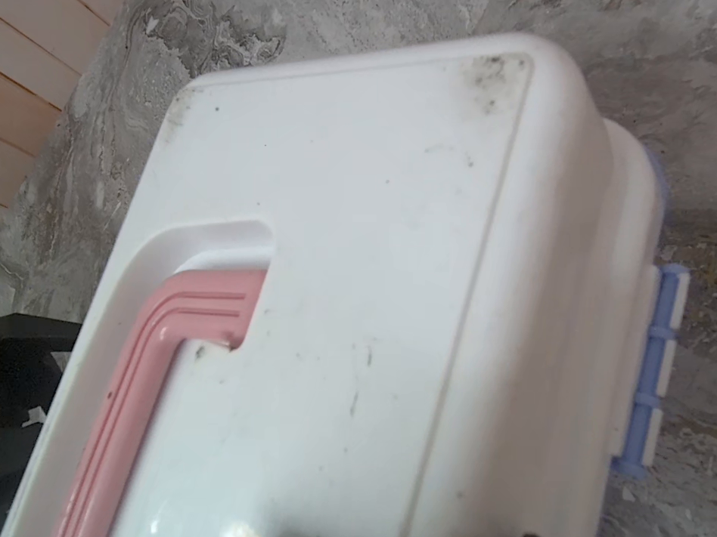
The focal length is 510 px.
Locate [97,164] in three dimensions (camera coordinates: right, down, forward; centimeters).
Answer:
(-24.9, -9.3, 49.1)

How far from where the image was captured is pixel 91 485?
13.7 cm

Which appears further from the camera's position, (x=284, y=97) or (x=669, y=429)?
(x=669, y=429)

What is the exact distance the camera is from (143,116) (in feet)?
1.54

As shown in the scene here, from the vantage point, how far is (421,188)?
10.3 centimetres

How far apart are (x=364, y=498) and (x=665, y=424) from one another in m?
0.14

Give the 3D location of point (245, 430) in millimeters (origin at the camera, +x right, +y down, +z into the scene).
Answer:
(-24, 32, 107)

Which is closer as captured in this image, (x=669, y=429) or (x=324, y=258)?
(x=324, y=258)

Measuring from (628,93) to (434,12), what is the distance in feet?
0.43

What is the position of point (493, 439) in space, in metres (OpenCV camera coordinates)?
(0.022, 0.027, 0.084)

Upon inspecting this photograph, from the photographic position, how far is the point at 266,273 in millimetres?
129

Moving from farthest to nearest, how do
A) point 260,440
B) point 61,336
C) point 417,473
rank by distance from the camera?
point 61,336
point 260,440
point 417,473

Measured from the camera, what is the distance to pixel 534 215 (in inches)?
3.60

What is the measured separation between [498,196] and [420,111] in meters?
0.03

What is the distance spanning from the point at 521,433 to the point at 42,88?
0.73 m

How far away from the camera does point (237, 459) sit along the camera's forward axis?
0.11m

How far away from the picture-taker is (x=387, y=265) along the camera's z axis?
10.1 cm

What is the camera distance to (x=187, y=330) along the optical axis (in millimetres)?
138

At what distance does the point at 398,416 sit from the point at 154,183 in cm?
11.7

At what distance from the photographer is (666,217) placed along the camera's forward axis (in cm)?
19.4

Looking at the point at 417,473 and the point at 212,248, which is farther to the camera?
the point at 212,248

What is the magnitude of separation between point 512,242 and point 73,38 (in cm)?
72.2

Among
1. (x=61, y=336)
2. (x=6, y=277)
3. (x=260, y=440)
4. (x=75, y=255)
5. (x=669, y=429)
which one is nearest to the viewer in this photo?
(x=260, y=440)
